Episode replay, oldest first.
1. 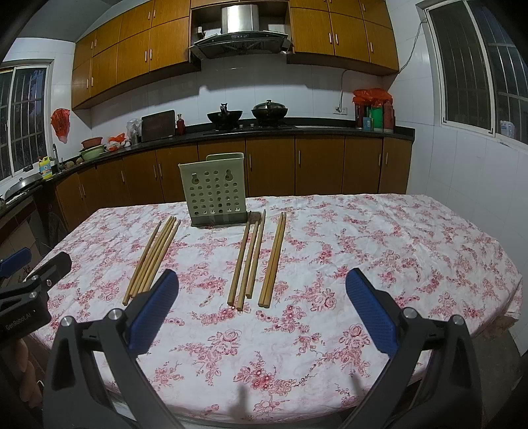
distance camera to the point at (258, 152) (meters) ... 1.51
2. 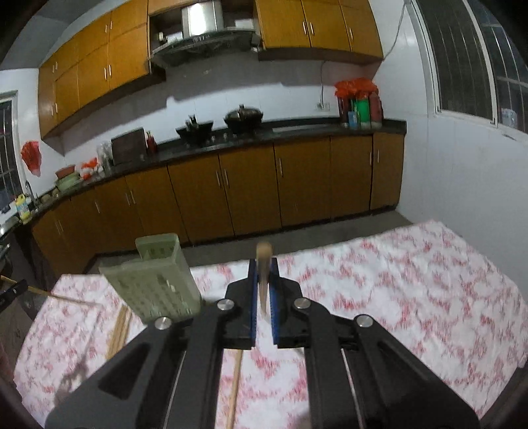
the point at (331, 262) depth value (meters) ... 0.40
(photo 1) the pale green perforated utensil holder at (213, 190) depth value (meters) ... 0.41
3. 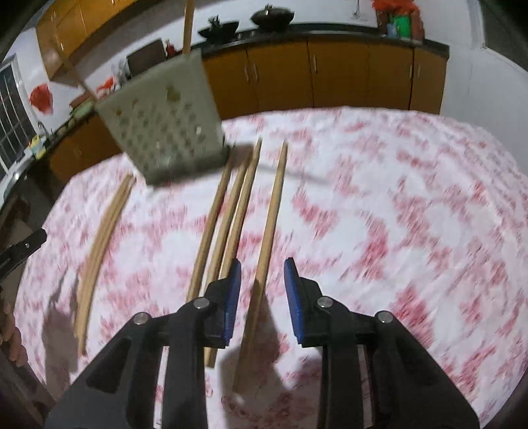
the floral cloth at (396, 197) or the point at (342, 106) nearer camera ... floral cloth at (396, 197)
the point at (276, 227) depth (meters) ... 0.18
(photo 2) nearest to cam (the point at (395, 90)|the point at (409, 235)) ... point at (409, 235)
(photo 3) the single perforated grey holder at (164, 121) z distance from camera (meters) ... 0.19
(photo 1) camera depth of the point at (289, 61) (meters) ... 1.58
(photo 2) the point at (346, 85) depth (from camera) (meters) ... 1.52
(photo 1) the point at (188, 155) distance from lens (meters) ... 1.50
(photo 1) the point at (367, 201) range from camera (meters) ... 0.54
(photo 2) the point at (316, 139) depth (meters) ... 1.33
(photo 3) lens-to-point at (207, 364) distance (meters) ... 0.11
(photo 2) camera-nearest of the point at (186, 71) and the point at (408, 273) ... point at (408, 273)
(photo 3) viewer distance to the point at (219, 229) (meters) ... 0.19
